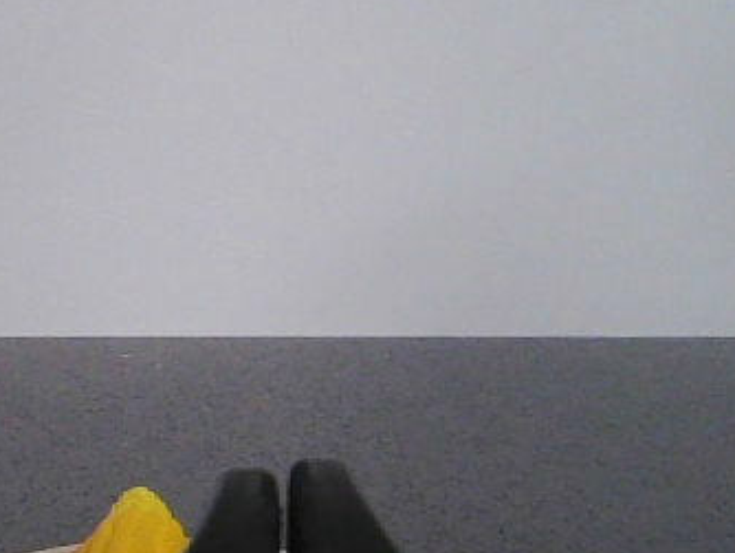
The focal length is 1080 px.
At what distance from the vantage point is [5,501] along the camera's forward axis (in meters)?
0.420

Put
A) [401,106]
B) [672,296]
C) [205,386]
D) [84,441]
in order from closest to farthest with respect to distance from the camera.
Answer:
[84,441] → [205,386] → [401,106] → [672,296]

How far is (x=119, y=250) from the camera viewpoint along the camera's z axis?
1.969ft

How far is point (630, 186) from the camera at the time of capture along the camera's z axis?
0.646 meters

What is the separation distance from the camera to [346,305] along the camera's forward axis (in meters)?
0.635

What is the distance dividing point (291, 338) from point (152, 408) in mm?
127

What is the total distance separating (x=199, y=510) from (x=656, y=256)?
35.1cm

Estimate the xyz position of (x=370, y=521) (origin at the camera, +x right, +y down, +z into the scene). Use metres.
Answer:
(0.000, 0.022, 0.099)

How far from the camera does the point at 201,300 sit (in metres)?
0.617

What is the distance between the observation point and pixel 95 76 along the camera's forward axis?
0.571 m

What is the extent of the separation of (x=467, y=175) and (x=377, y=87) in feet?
0.241

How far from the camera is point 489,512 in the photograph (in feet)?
1.455

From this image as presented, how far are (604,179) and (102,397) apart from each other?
12.29 inches

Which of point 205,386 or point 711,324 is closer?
point 205,386

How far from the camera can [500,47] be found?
60.8 cm

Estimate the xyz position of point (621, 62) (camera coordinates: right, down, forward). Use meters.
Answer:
(0.141, -0.119, 0.623)

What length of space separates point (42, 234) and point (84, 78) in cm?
8.9

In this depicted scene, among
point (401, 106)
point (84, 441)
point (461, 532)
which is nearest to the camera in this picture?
point (461, 532)

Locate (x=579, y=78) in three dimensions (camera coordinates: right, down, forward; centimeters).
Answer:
(11.8, -11.1, 62.1)

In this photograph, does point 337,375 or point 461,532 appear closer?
point 461,532

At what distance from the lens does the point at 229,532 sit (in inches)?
3.79

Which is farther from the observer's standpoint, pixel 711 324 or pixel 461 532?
pixel 711 324

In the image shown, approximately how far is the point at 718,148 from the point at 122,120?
0.341 m
